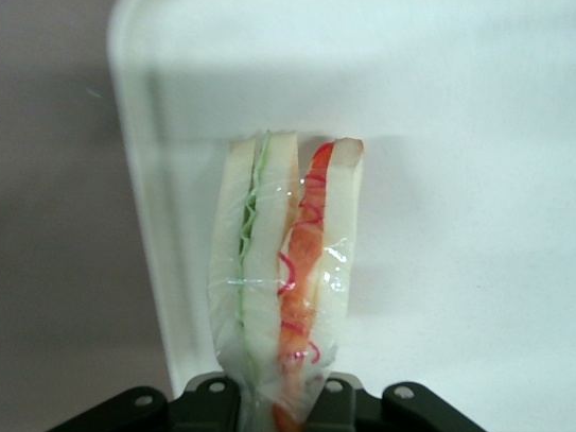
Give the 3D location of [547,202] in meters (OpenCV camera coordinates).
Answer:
(0.123, -0.007, 0.187)

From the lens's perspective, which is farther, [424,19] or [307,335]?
[424,19]

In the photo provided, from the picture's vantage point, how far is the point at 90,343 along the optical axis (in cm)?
23.9

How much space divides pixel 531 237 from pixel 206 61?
0.566ft

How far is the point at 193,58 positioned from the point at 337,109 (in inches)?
2.55

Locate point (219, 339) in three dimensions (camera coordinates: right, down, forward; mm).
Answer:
(-21, 37, 124)

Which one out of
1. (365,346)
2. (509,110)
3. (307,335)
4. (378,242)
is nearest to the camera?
(307,335)

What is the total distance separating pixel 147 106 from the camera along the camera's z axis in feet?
0.606

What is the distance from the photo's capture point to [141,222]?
0.208 metres

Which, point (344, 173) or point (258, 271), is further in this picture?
point (344, 173)

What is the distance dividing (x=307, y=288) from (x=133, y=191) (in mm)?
117

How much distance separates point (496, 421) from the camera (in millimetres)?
239

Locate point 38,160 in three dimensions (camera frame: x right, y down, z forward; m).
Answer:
(-0.118, -0.026, 0.200)

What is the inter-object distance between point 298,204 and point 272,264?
2.5 centimetres

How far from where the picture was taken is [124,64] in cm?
17.9

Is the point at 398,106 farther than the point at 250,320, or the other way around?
the point at 398,106

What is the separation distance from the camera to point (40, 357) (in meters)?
0.246

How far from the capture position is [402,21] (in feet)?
0.541

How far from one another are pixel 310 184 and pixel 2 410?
0.257m

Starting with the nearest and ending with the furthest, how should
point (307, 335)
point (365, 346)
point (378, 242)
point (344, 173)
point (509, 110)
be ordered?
point (307, 335) < point (344, 173) < point (509, 110) < point (378, 242) < point (365, 346)

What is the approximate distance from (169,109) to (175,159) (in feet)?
0.073

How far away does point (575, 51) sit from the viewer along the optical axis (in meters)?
0.163

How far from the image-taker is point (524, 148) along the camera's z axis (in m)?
0.179
